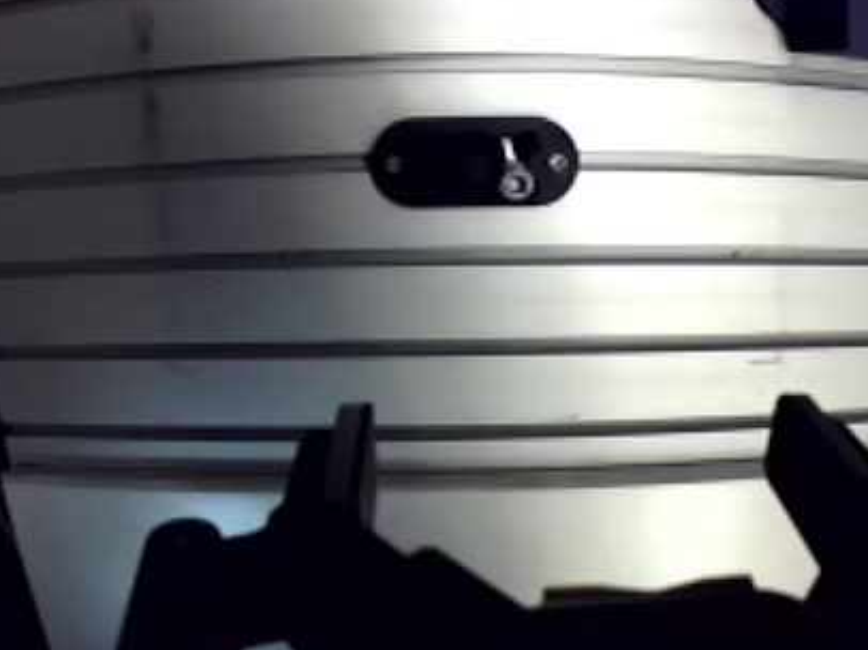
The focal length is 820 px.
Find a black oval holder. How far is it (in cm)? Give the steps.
Location: (439, 161)
Endpoints: (366, 161), (578, 161)
Span in pixels = 578 − 366 = 212 px
True span ≈ 10.6 cm
Distance from the camera = focal length × true span / span in pixels = 820 × 10.6 / 212 = 41.0 cm
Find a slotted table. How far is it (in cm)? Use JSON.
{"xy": [383, 366], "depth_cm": 44.5}
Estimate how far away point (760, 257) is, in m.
0.43
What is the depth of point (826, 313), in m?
0.44
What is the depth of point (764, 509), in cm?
46.3
